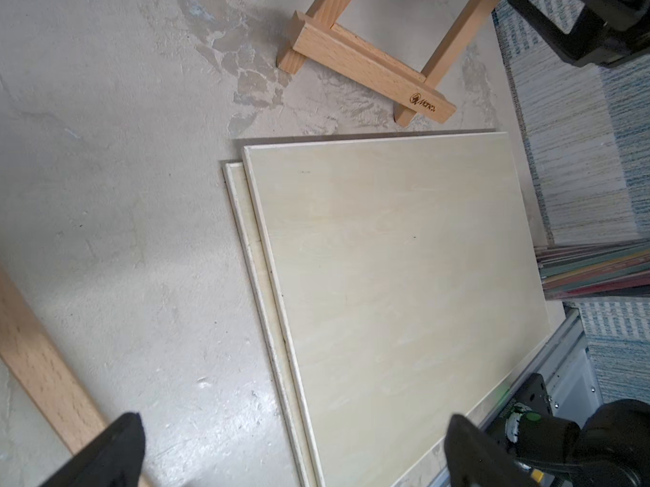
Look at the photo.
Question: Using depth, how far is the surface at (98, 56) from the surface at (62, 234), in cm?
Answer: around 11 centimeters

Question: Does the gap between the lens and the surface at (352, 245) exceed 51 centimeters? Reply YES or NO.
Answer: NO

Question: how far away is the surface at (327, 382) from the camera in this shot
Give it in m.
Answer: around 0.27 meters

